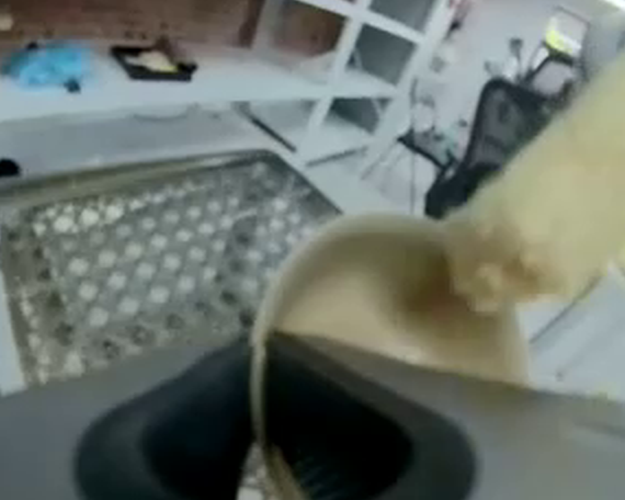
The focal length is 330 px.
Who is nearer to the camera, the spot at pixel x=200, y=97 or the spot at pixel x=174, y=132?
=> the spot at pixel x=200, y=97
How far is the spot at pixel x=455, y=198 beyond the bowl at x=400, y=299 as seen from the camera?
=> 103.7 centimetres
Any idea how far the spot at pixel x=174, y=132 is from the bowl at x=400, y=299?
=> 150.5 centimetres
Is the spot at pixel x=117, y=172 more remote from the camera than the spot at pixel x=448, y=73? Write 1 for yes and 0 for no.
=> 0
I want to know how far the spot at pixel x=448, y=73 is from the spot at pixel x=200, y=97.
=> 388.6 centimetres
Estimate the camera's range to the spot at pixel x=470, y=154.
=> 109.7 centimetres
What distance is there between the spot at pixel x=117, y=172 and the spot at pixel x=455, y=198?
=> 111.6 centimetres
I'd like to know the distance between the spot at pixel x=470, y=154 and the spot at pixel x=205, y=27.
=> 134.7 centimetres
